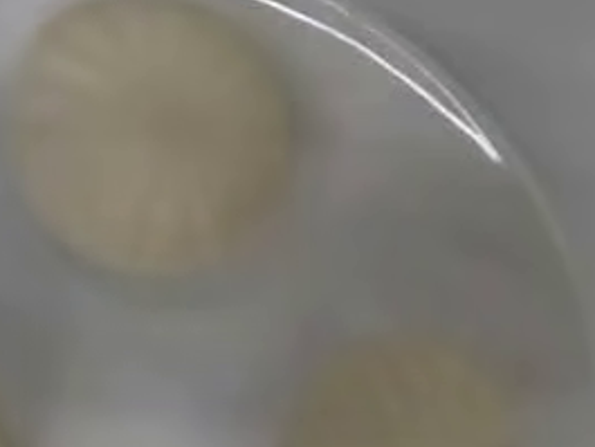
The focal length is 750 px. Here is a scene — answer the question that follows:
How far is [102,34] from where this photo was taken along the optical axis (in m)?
0.227

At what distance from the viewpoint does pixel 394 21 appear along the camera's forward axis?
26.2 cm

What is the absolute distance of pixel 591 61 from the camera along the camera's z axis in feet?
0.894

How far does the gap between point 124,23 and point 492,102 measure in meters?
0.125

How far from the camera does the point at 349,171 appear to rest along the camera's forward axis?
24.6 centimetres

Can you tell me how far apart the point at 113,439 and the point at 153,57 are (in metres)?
0.114

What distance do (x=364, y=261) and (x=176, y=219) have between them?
6.2cm

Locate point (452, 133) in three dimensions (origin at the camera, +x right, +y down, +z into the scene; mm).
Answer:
(51, -29, 246)

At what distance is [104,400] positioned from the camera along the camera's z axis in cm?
22.7

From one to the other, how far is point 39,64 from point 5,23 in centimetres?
1.5

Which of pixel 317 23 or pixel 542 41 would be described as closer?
pixel 317 23

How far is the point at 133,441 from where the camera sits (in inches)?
8.94

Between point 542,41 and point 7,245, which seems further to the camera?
point 542,41

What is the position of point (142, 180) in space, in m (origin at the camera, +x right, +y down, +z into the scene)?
(-0.045, -0.012, 0.227)

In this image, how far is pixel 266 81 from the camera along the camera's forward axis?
0.770ft

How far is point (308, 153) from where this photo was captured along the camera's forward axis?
24.5 centimetres

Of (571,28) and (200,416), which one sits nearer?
(200,416)

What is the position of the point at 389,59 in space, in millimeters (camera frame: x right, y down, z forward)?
(30, -52, 244)

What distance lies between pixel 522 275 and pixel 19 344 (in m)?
0.161

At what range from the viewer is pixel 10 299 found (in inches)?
8.94

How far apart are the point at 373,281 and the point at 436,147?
4.9 cm
